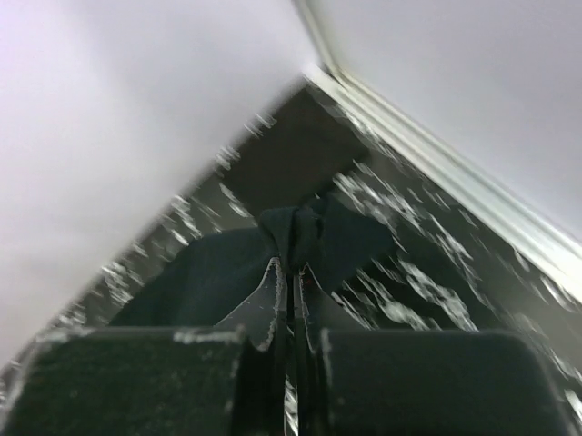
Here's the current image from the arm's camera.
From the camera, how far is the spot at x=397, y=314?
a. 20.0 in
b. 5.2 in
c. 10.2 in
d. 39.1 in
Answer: a
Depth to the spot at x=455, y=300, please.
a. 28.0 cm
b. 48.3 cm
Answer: b
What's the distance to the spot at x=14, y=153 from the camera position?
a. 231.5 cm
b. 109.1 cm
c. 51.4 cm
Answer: c
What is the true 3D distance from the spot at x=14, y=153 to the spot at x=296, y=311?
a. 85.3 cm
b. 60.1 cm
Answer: b
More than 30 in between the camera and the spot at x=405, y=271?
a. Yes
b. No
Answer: b
